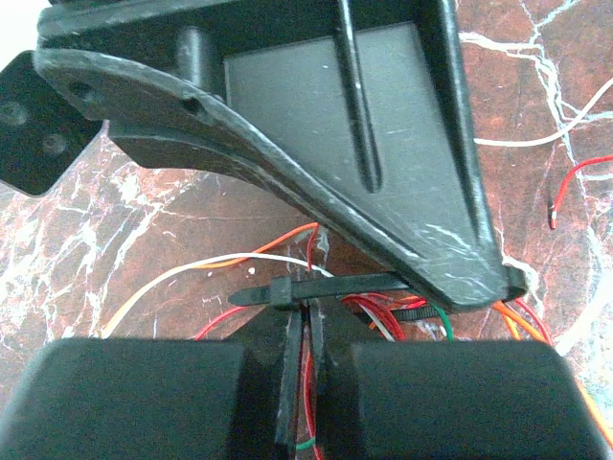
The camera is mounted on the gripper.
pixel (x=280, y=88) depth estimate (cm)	9.7
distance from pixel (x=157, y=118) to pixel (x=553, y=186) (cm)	14.9
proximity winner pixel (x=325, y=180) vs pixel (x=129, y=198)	pixel (x=325, y=180)
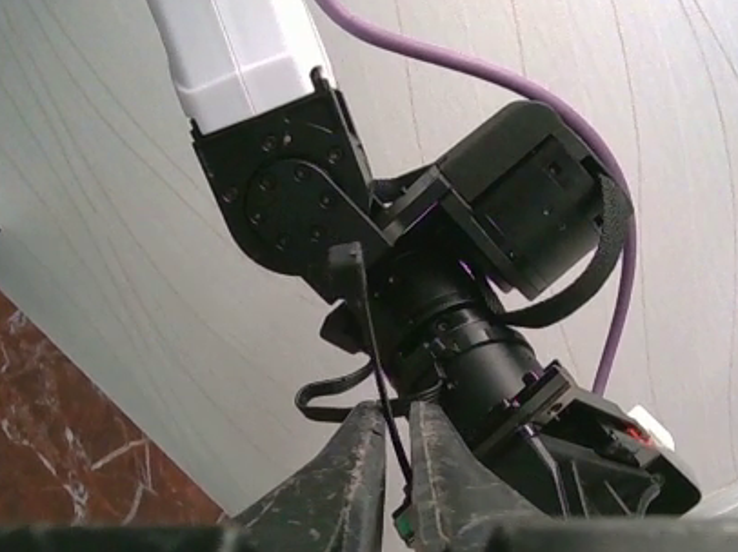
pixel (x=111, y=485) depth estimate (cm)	58.5
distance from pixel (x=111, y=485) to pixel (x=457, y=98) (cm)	43.8
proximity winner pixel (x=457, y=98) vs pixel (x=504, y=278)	pixel (x=504, y=278)
